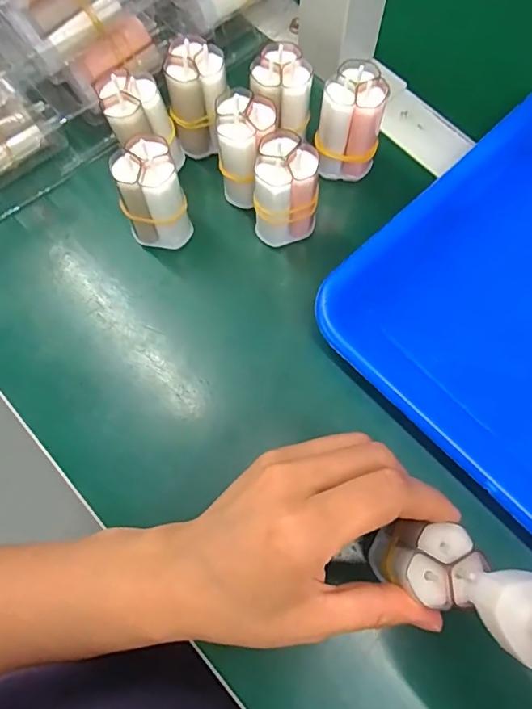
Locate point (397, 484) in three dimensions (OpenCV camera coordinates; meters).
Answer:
(0.050, 0.049, 0.186)

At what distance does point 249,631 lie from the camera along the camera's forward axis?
0.639 feet

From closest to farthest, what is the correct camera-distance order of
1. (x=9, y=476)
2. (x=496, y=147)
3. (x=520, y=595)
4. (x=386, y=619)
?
(x=520, y=595), (x=386, y=619), (x=496, y=147), (x=9, y=476)

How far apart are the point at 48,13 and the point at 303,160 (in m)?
0.175

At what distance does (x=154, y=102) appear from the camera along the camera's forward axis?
0.274 m

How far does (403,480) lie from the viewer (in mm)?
187

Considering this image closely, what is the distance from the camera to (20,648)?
220mm

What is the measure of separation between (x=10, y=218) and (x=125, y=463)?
180mm

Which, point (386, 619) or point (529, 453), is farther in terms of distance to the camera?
point (529, 453)

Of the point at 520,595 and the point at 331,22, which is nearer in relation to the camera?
the point at 520,595

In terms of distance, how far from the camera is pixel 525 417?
0.282 meters

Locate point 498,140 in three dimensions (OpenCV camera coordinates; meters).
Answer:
(0.142, -0.130, 0.299)

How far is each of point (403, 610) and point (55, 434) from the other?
0.663 feet

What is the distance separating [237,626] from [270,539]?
0.142 ft

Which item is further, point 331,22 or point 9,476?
point 9,476

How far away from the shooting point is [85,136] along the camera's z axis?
1.101ft

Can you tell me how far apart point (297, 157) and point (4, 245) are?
0.656ft

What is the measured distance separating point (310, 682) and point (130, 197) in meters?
0.267

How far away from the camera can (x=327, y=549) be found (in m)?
0.180

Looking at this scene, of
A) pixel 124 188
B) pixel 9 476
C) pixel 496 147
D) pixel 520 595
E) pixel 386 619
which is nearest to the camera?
pixel 520 595

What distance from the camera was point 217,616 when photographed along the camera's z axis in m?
0.197

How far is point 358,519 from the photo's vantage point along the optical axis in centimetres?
18.1

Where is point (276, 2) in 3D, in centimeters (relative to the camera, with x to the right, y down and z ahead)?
(0.7, -25.6, 35.8)
